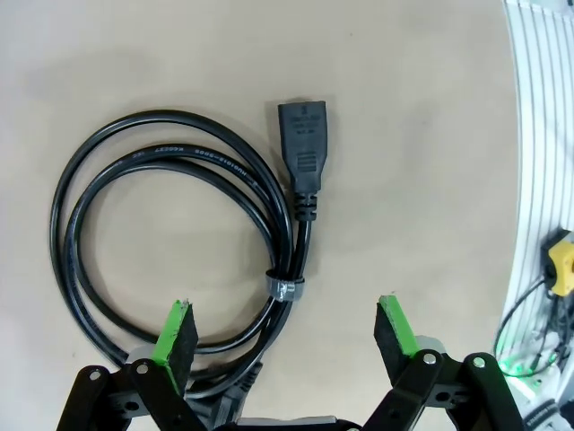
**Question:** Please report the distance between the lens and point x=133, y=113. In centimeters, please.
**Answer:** 15.1 centimeters

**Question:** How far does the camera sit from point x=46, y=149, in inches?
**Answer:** 5.8 inches

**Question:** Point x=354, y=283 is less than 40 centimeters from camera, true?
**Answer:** Yep

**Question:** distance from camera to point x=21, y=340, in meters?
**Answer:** 0.181 meters

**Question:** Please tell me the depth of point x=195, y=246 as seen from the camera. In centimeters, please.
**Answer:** 17.8 centimeters

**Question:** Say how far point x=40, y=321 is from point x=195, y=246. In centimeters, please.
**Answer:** 13.8 centimeters

